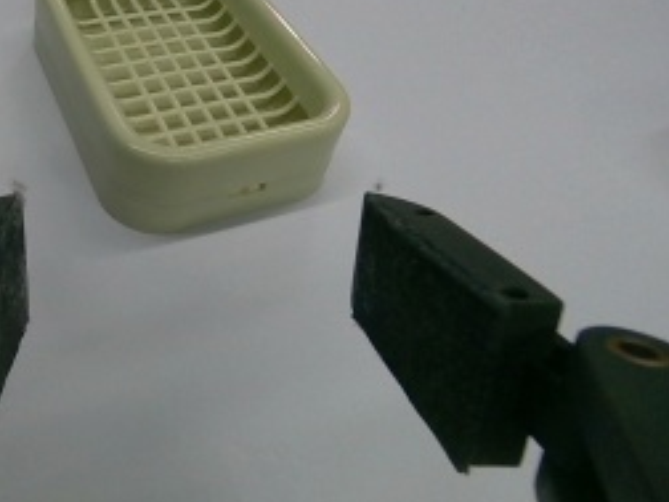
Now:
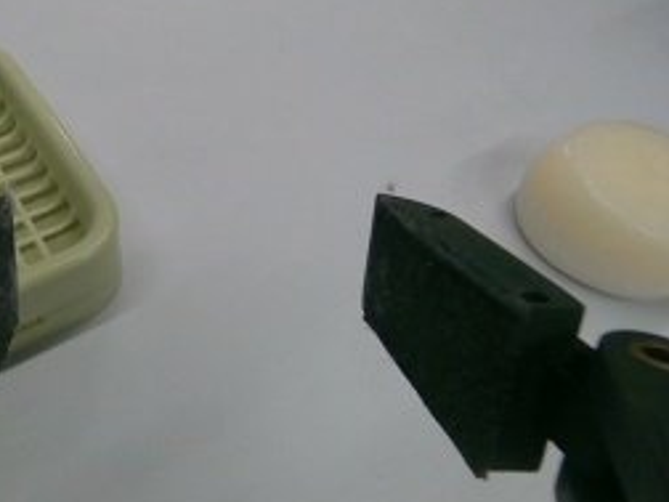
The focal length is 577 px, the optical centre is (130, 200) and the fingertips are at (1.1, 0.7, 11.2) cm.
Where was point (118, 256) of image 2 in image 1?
[335, 146]
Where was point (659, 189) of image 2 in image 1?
out of view
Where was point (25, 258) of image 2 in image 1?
[243, 135]
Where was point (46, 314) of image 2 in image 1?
[268, 183]
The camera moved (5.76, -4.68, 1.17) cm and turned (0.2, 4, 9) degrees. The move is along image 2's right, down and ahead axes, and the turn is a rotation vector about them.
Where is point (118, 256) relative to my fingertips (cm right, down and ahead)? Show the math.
Same point in image 1: (335, 146)
Lens distortion: small
Without the rotation = (335, 146) rotated by (-0.2, -4, -9) degrees = (280, 122)
Shift in x = 280 - 118 = 162 px
Pixels from centre = 280 - 130 = 150 px
Depth = (focal length * move right - pixels from centre * move ahead) / shift = (577 * 5.76 - 150 * 1.17) / 162 = (3323.52 - 175.5) / 162 = 3148.02 / 162 = 19.4 cm
Right of the camera = (x - centre x) * depth / focal length = (118 - 130) * 19.4 / 577 = -0.4 cm
Down from the camera = (y - centre y) * depth / focal length = (256 - 200) * 19.4 / 577 = 1.9 cm
From the fingertips = (right, down, depth) - fingertips = (-0.4, 1.9, 19.4) - (1.1, 0.7, 11.2) = (-1.5, 1.2, 8.2) cm
Between the fingers? no
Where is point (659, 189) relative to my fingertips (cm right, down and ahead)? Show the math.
Same point in image 1: out of view, so can't triangulate
Estimated depth ≈ 19.4 cm
Right of the camera ≈ 18.0 cm
Down from the camera ≈ -0.4 cm
From the fingertips = (right, down, depth) - fingertips = (18.0, -0.4, 19.4) - (1.1, 0.7, 11.2) = (16.9, -1.1, 8.2) cm
Between the fingers? no
